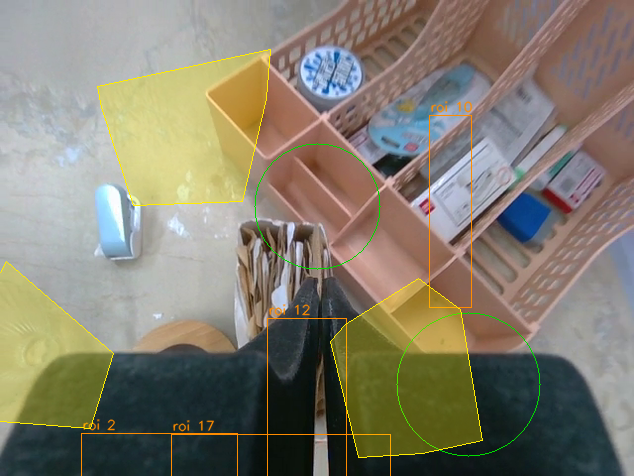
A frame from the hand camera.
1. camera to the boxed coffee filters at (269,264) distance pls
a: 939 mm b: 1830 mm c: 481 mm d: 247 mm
d
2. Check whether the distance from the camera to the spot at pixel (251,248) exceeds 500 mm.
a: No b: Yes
a
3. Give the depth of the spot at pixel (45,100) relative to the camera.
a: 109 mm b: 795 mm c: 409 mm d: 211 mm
c
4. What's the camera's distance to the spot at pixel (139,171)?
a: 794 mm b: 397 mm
b
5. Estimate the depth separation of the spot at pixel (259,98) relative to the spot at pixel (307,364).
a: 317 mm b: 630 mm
a
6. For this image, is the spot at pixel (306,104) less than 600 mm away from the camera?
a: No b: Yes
b
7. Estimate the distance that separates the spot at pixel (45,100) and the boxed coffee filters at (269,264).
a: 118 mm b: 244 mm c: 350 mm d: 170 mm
c
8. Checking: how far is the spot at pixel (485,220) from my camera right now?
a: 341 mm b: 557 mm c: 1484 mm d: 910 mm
a
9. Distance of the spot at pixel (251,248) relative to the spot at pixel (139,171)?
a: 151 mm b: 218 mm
b
